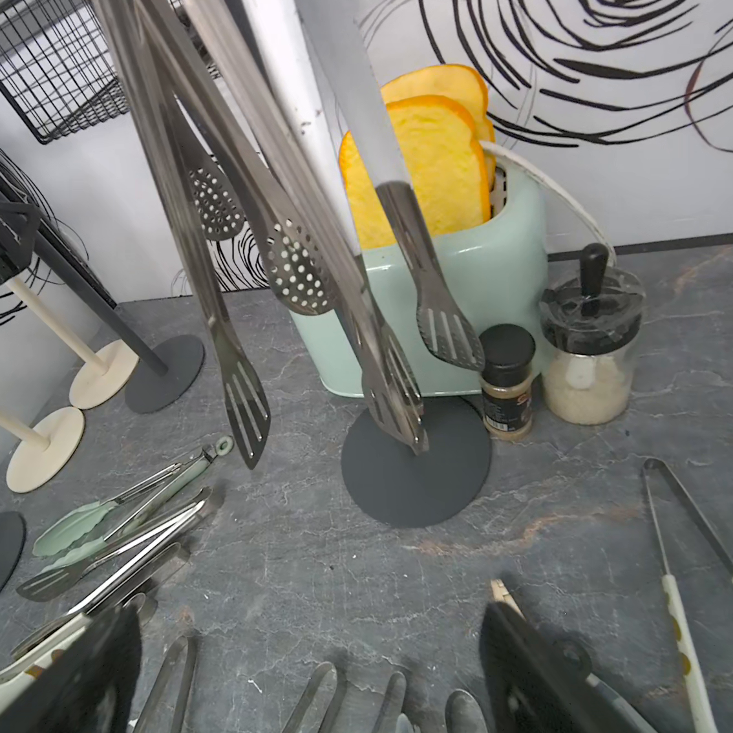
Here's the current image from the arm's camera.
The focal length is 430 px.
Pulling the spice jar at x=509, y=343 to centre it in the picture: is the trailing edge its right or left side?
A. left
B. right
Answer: B.
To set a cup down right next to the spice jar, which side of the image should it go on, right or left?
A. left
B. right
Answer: B.
